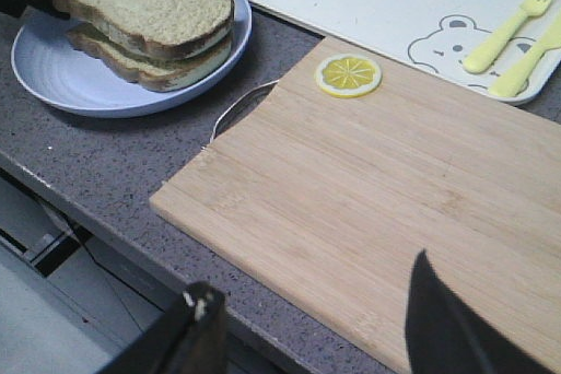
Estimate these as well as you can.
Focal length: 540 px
From the wrist camera view, how far is the wooden cutting board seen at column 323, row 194 from the fingertips? Reply in plain English.
From the fingertips, the distance to the wooden cutting board comes to 27.9 cm.
